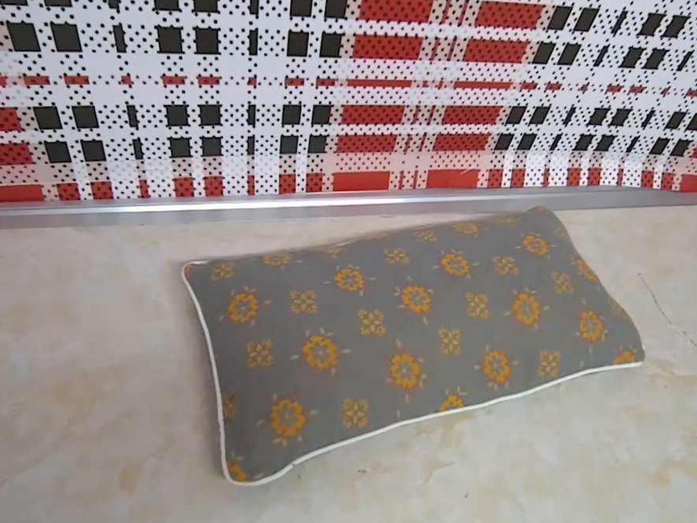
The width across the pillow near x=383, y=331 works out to 15.1 centimeters.
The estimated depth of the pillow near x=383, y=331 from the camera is 38.5 centimeters.
